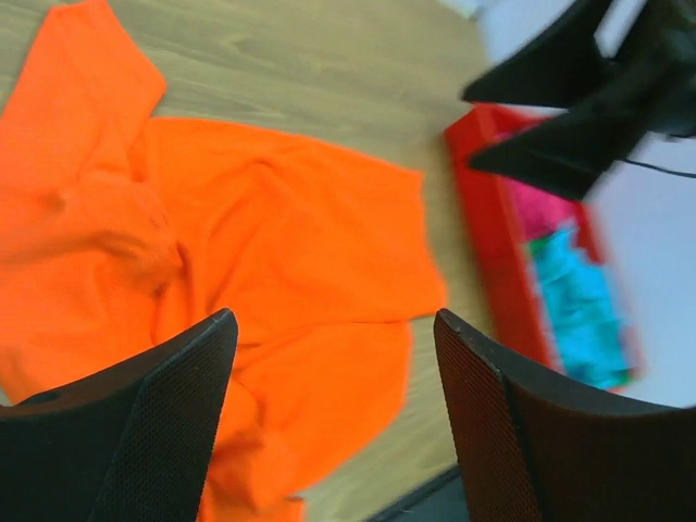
Q: Please tell me whether the spot at (249,481) or the spot at (398,231) is farther from the camera.
A: That would be the spot at (398,231).
Q: Tell me if the spot at (459,405) is farther away than the spot at (398,109).
A: No.
Q: Depth-wise, the spot at (120,261) or the spot at (673,188): which comes first?
A: The spot at (120,261) is the nearer one.
Q: More than 100 centimetres between the camera and the spot at (522,252)?
A: No.
